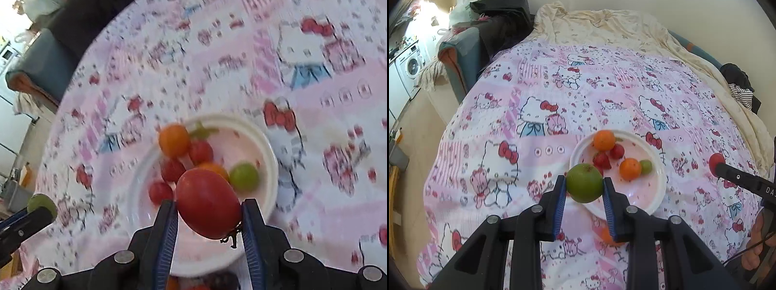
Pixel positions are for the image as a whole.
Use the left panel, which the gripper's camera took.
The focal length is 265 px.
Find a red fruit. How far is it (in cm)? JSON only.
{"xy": [208, 208], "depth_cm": 12.0}
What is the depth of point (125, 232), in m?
0.32
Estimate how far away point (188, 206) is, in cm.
12.3
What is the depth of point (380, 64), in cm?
24.4
